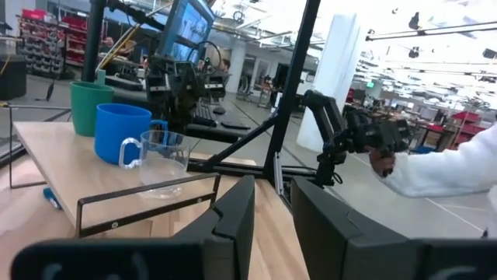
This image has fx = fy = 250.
L/R of the blue mug at pixel (125, 120) w.r.t. gripper: Left.
